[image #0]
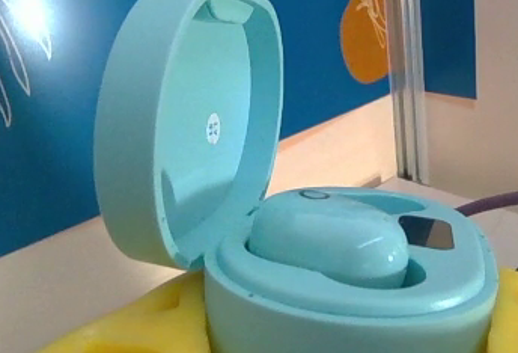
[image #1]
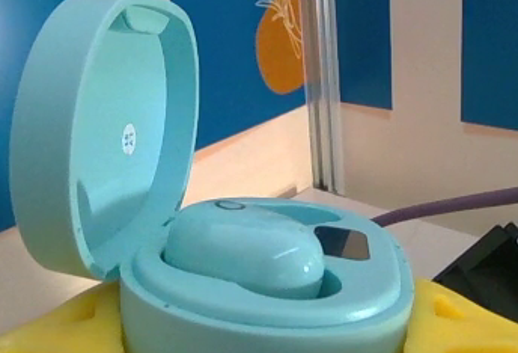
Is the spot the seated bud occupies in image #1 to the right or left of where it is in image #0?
Left.

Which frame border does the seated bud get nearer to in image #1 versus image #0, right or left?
Left.

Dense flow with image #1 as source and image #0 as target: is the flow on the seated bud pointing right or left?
Right.

